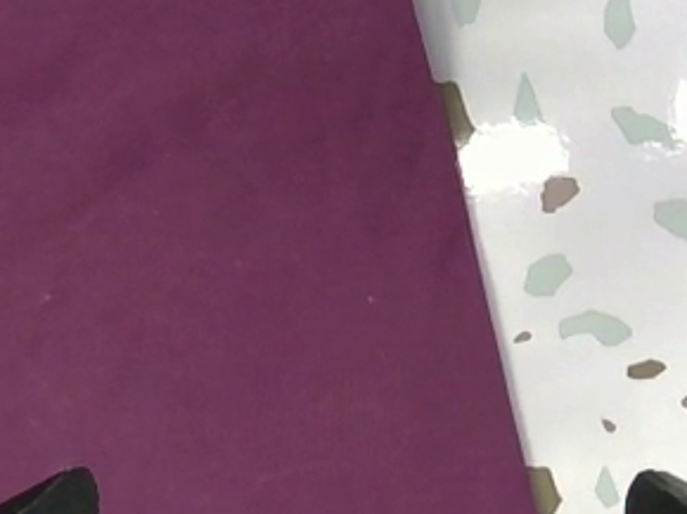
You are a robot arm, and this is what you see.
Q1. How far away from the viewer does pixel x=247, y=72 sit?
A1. I'd say 9.6 inches.

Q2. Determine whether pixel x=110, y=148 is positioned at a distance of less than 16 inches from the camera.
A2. yes

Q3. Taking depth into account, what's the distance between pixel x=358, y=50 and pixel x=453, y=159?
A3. Just about 1.4 inches.

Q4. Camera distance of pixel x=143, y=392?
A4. 11.5 inches.

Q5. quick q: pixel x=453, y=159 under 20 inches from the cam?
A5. yes

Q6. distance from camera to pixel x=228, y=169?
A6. Roughly 10.0 inches.

